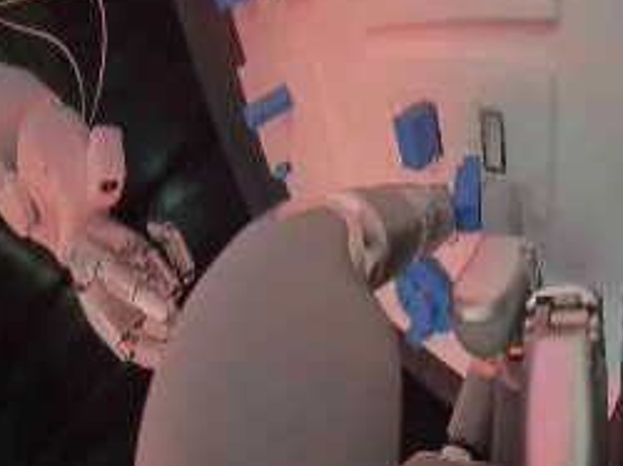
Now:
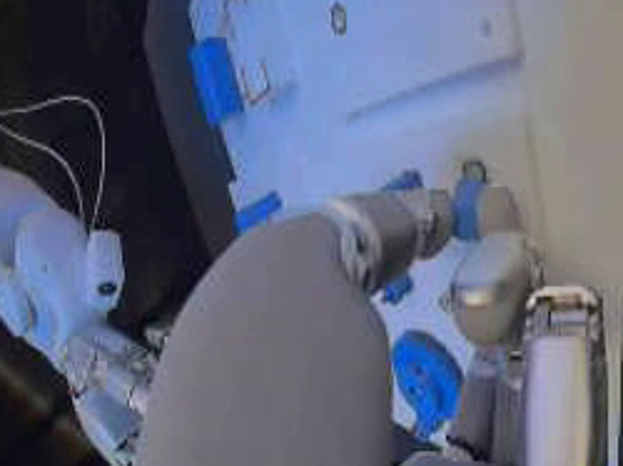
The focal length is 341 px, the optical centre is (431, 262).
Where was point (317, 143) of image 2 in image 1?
[332, 47]
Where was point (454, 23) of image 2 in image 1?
out of view
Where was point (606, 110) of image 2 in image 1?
out of view
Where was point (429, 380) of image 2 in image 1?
[425, 294]
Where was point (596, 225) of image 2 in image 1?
[607, 208]
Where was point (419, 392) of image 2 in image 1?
[415, 304]
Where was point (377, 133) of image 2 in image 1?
[396, 52]
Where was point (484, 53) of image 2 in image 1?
[520, 6]
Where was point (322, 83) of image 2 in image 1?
out of view
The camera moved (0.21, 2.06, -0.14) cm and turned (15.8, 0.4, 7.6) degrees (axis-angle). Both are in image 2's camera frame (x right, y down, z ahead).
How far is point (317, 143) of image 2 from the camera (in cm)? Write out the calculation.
In image 1: (332, 47)
Lens distortion: too large to triangulate
Depth ≈ 21.5 cm
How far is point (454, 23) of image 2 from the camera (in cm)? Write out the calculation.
In image 1: out of view, so can't triangulate
Depth ≈ 12.3 cm
